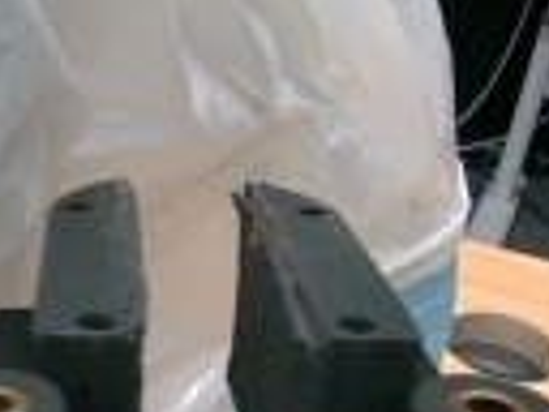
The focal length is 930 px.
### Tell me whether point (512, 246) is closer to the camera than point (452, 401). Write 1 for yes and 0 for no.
0

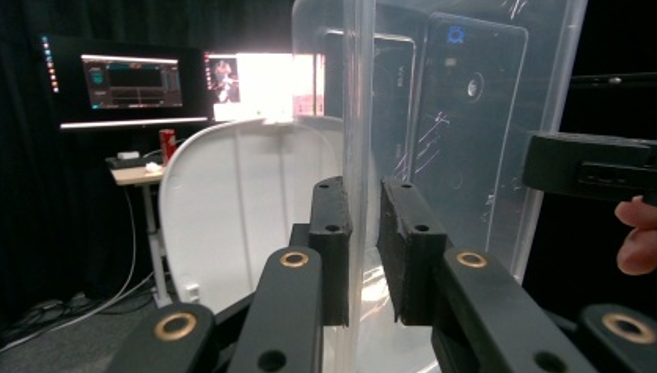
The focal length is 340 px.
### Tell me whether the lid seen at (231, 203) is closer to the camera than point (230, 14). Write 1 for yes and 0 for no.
1

